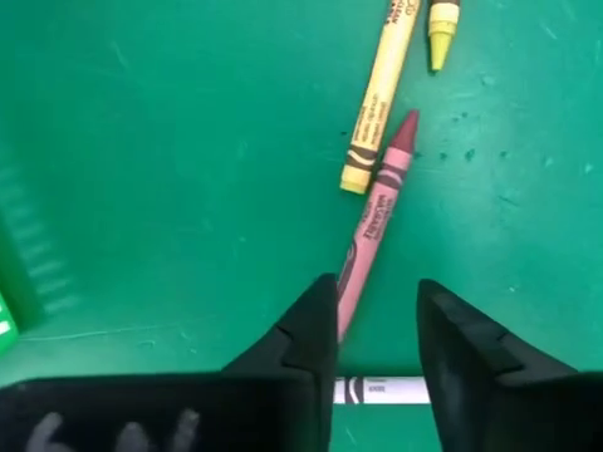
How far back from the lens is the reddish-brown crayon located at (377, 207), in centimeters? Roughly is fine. Close to 13 centimeters.
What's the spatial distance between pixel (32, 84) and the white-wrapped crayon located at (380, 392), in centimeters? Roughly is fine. Straight line: 16 centimeters.
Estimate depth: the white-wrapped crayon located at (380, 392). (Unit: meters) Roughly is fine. Estimated at 0.13 meters.
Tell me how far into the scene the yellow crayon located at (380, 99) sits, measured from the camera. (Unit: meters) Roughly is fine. It's roughly 0.12 meters from the lens.
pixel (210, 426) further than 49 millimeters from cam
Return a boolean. false
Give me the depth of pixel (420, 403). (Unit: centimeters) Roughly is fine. Estimated at 14 centimeters.
